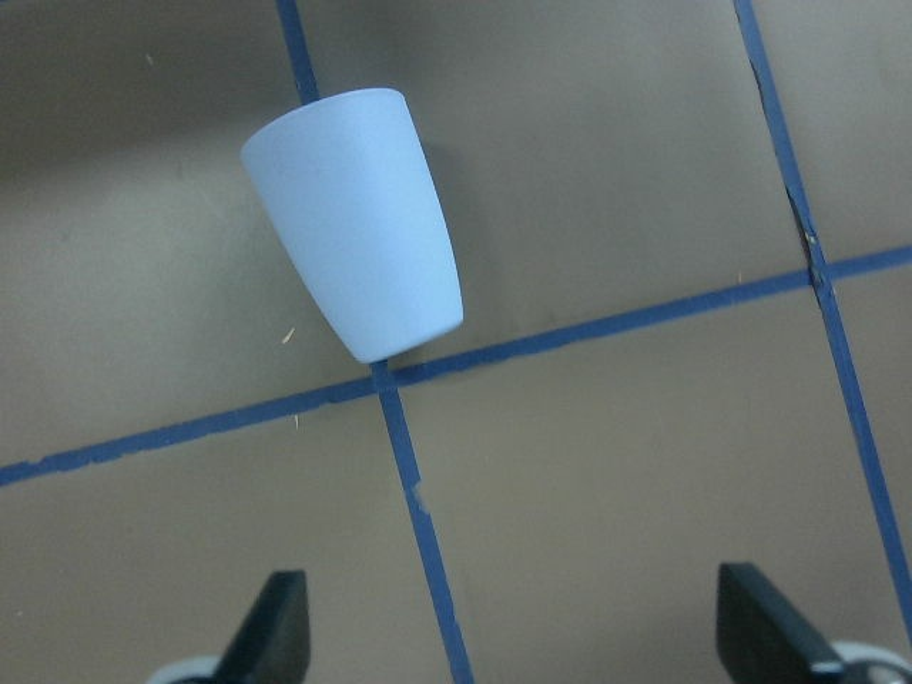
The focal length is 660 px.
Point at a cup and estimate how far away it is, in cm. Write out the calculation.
Pixel: (358, 221)
Opposite edges: (312, 105), (416, 345)
Span in the image = √((416 - 312)² + (345 - 105)²) = 262 px
Physical span ≈ 10.6 cm
Distance = focal length · physical span / span in the image = 660 · 10.6 / 262 = 26.7 cm
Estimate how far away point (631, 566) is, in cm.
34.3
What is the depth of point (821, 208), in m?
0.36
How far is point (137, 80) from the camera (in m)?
0.34
